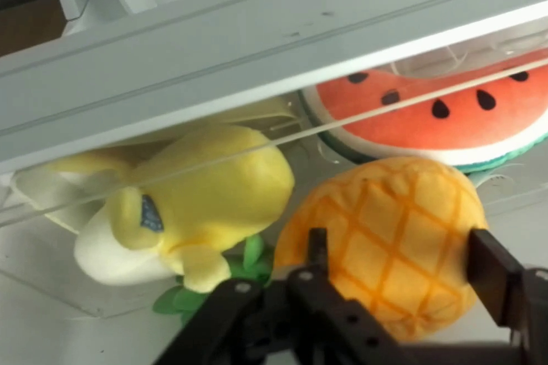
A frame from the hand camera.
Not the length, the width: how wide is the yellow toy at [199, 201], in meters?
Close to 0.057 meters.
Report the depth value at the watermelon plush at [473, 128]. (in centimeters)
17.6 centimeters.
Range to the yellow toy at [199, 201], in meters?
It's roughly 0.172 meters from the lens.
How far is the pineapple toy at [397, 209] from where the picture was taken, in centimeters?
Looks like 16.1 centimeters.
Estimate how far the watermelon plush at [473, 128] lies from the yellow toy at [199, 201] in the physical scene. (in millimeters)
~122 millimeters
